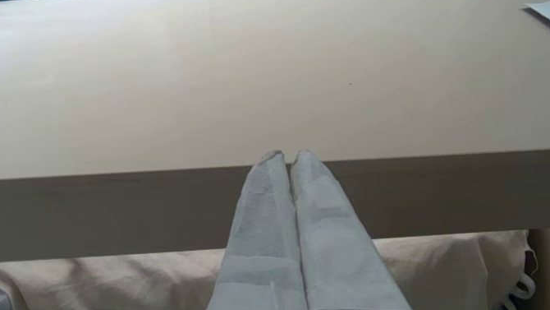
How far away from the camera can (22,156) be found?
374 millimetres

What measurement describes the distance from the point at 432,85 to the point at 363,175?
0.113m

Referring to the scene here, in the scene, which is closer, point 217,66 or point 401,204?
point 401,204

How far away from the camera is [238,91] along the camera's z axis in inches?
17.21

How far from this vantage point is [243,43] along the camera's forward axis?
1.619 feet

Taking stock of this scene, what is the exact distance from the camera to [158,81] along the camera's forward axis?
447 mm

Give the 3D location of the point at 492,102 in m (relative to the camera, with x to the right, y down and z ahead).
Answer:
(0.170, -0.040, 0.434)

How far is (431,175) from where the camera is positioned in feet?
1.304

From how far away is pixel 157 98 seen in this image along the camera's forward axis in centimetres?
43.0

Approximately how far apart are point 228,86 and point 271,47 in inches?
2.78

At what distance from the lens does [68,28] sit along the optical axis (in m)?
0.511

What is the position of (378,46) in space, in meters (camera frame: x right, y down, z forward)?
(0.092, -0.096, 0.491)

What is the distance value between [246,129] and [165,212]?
0.285 feet

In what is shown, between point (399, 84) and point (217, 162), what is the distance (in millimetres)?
172

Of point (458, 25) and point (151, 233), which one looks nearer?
point (151, 233)

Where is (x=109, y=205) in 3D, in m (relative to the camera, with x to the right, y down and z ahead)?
(-0.122, 0.037, 0.384)

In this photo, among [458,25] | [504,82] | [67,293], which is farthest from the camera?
[67,293]

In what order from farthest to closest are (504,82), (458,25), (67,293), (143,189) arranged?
(67,293) > (458,25) > (504,82) > (143,189)

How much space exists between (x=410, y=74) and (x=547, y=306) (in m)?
0.471

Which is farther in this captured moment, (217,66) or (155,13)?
(155,13)

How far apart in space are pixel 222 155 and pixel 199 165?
0.062 feet

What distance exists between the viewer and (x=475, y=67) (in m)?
0.469

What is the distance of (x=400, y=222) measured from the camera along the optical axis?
429 millimetres
